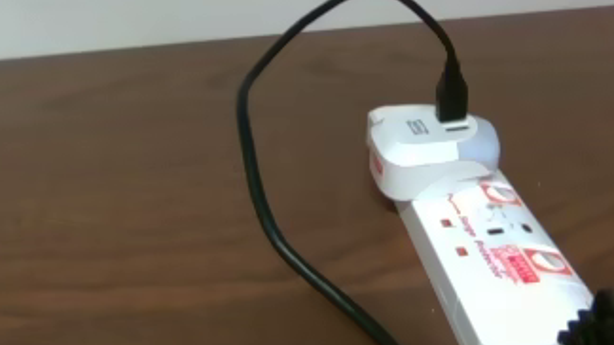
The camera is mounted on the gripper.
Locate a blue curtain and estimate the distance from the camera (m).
Blue curtain not found
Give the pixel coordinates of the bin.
Not in the image
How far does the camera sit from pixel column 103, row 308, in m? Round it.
About 0.32 m
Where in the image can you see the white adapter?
column 417, row 145
